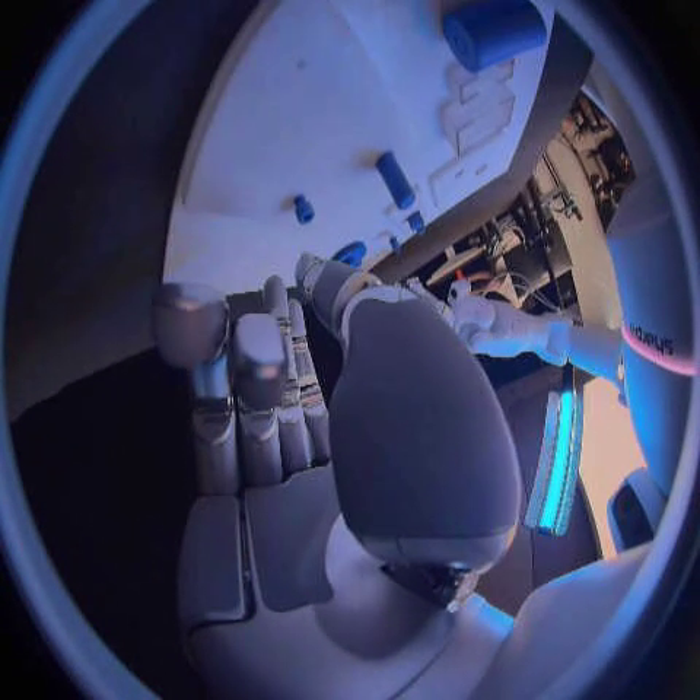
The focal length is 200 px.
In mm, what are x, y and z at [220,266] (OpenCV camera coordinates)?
(-112, -59, 150)

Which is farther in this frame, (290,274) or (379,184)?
(290,274)

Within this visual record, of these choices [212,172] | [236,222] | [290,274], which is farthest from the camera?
[290,274]

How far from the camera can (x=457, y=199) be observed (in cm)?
28.0

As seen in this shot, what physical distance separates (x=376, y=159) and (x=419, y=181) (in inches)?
3.70

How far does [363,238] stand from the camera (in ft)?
0.88

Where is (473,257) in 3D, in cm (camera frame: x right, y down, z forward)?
(104.0, -59.7, 134.3)

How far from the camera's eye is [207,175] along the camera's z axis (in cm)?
7.3

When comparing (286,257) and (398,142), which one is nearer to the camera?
(398,142)

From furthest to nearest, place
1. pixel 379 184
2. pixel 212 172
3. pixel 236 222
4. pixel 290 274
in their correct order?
pixel 290 274 → pixel 379 184 → pixel 236 222 → pixel 212 172

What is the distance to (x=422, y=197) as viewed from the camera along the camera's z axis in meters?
0.23

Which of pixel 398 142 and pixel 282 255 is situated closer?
pixel 398 142

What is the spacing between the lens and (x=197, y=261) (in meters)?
0.12

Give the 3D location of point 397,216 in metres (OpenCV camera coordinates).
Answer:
(0.072, -0.148, 0.246)

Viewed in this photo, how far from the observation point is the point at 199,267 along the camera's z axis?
0.13m

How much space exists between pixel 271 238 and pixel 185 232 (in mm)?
78

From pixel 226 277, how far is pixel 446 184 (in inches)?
11.44

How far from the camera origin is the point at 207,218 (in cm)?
9.8

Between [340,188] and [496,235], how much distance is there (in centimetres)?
148.0

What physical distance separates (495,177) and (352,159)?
32.7 cm

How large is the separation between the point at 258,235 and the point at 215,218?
0.155 feet

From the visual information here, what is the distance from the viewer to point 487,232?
3.728 ft

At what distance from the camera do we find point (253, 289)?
0.23 m
